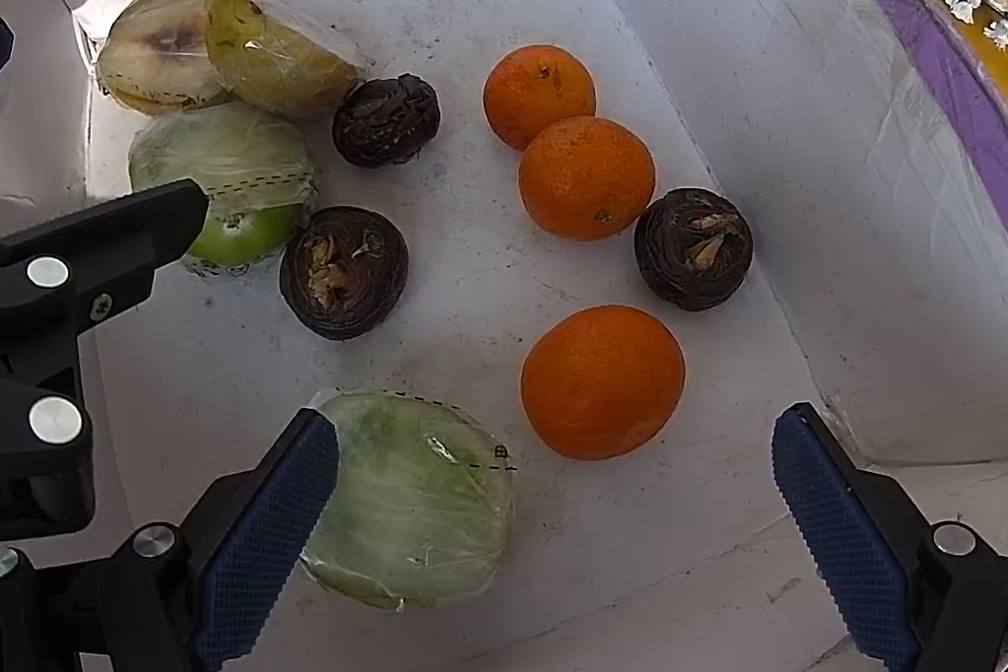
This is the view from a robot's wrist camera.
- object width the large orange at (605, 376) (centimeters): 4.3
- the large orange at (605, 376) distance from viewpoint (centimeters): 15.0
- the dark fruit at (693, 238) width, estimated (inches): 1.5
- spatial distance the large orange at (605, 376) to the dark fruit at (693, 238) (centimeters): 5.4
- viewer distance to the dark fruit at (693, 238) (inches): 7.1
